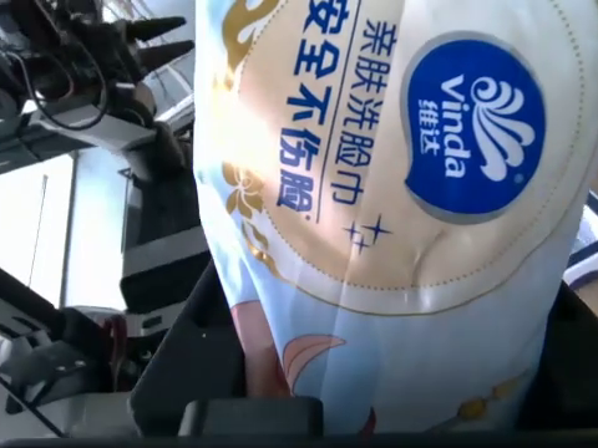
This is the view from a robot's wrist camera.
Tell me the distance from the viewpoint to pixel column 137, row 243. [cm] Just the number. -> 59.9
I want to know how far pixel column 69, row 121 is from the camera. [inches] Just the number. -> 21.4
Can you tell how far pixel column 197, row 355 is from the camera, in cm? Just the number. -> 8.1
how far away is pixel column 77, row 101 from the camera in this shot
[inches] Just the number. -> 20.8
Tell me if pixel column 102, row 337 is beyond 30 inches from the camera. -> no
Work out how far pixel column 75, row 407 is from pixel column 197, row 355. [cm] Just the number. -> 49.3
